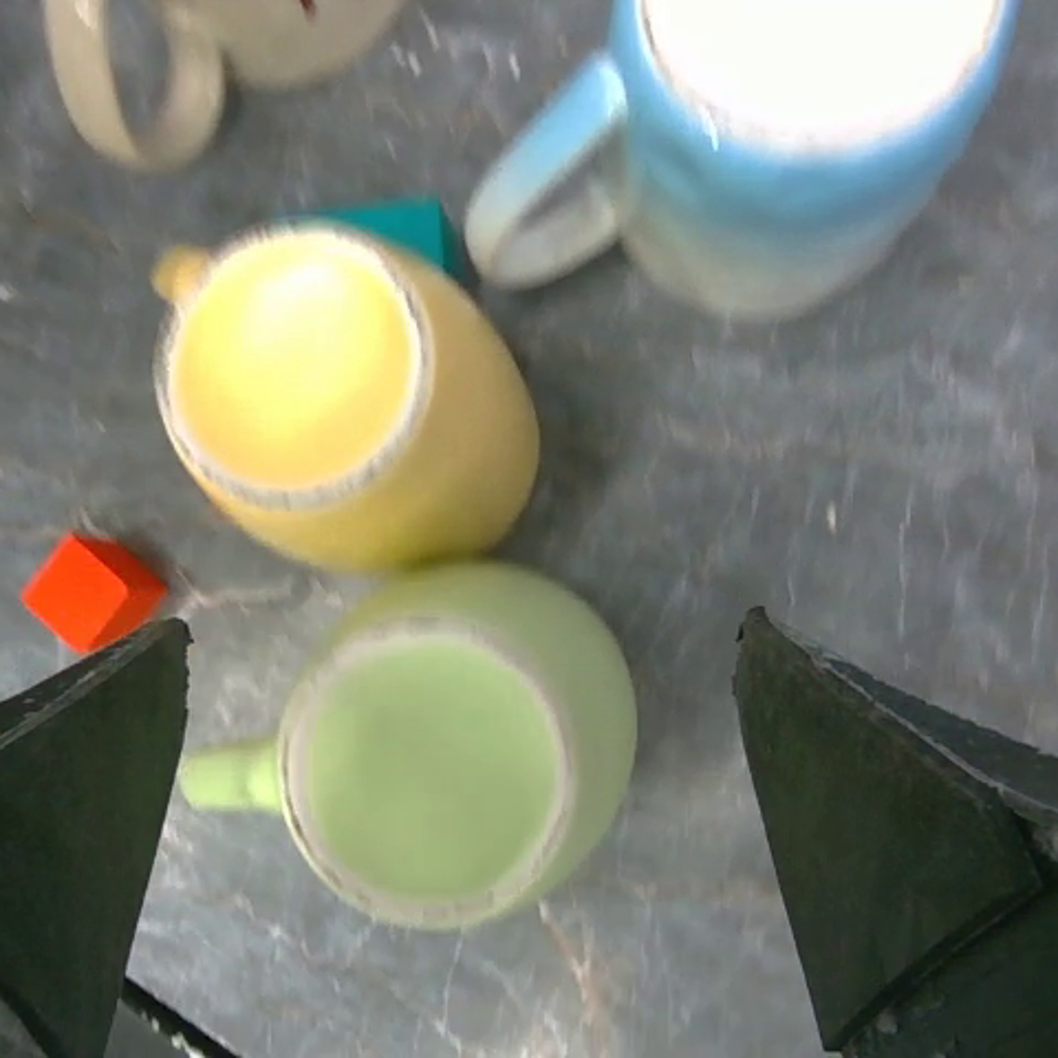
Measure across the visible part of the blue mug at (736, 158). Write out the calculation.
Physical size ≈ 10.0 cm
Edge pixels: (499, 158), (955, 158)
Apparent size = 955 − 499 = 456 px
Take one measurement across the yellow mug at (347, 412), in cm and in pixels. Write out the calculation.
Physical size ≈ 7.6 cm
Edge pixels: (312, 221), (376, 570)
Apparent size = √((376 − 312)² + (570 − 221)²) = 355 px
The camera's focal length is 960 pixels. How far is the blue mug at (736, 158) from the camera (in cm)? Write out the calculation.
Depth = focal length × physical size ÷ apparent size = 960 × 10.0 ÷ 456 = 21.1 cm
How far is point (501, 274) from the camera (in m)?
0.260
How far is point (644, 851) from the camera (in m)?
0.268
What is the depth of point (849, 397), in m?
0.268
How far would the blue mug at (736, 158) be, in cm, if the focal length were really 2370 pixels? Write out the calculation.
Depth = focal length × physical size ÷ apparent size = 2370 × 10.0 ÷ 456 = 52.0 cm
